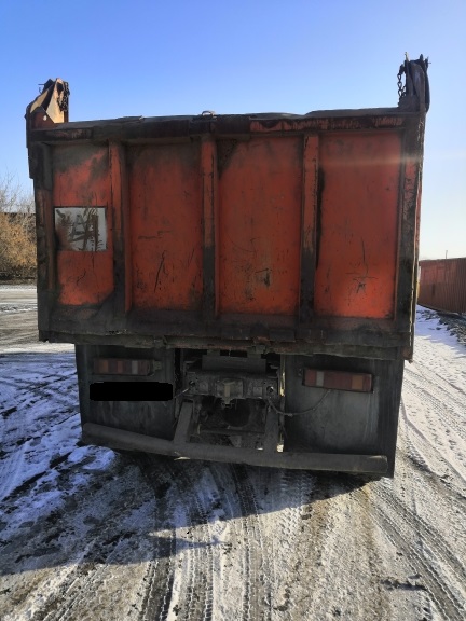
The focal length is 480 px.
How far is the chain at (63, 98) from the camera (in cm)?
327.4
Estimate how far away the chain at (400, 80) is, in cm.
288.9
